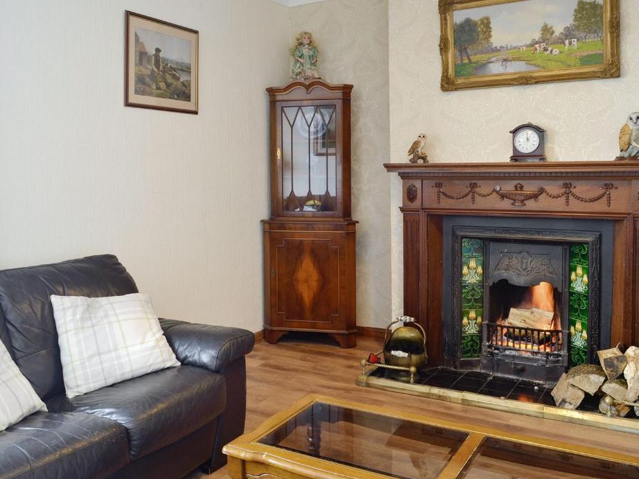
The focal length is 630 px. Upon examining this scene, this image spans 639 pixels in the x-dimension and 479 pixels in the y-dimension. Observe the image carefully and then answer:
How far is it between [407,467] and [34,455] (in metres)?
1.18

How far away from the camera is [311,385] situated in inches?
153

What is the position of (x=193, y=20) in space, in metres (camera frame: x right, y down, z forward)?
(-0.83, -1.44, 4.12)

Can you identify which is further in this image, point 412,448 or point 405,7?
point 405,7

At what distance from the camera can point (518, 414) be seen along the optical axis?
343 cm

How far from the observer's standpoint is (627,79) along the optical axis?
138 inches

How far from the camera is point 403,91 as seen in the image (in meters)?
4.16

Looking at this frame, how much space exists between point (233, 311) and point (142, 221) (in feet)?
3.67

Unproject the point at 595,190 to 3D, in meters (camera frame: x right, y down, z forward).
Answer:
(1.55, -0.27, 3.54)

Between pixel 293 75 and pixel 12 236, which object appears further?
pixel 293 75

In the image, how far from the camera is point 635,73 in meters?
3.49

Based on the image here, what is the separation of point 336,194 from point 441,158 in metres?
0.94

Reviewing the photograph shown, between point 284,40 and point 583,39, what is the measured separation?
7.73ft

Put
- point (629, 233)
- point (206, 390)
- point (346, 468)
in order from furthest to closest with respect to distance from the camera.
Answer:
point (629, 233), point (206, 390), point (346, 468)

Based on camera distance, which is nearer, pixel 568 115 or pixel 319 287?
pixel 568 115

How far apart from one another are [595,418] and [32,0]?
3.55 m

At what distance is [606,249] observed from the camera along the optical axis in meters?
3.65

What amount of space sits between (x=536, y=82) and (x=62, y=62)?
267 cm

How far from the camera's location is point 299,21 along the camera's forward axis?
16.6ft

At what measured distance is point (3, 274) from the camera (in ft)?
8.81

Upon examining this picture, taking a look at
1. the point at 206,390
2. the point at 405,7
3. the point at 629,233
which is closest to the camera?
the point at 206,390

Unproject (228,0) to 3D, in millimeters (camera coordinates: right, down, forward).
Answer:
(-644, -1689, 4424)

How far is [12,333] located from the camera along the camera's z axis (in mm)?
2541
